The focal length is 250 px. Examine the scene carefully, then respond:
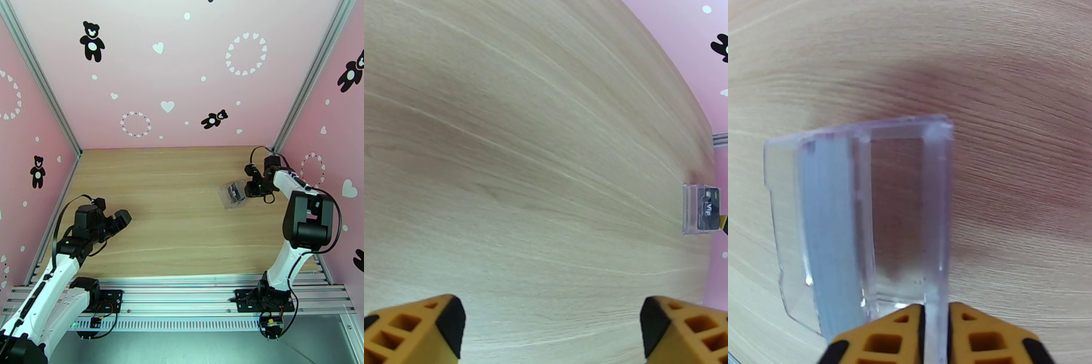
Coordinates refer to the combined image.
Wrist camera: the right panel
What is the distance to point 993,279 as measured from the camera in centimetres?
13.3

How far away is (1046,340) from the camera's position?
12.5cm

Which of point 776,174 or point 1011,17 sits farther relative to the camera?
point 776,174

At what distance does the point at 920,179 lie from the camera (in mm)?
140

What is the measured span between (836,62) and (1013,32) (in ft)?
0.377

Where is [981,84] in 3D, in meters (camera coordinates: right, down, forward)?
(0.038, -0.054, 0.127)

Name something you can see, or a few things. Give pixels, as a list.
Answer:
- case (864, 227)

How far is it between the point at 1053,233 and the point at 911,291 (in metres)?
0.092

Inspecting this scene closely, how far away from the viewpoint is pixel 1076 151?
0.378ft

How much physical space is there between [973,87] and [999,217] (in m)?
0.073

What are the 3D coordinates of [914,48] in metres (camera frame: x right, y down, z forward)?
(0.001, -0.080, 0.136)

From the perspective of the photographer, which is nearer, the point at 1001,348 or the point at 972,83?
the point at 1001,348

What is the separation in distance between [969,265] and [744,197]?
19.3 cm

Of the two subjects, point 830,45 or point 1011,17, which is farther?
point 830,45

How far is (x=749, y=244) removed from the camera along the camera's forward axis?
0.191 meters

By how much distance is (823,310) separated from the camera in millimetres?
86

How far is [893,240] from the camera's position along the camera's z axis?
147 mm

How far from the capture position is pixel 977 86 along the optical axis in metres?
0.128
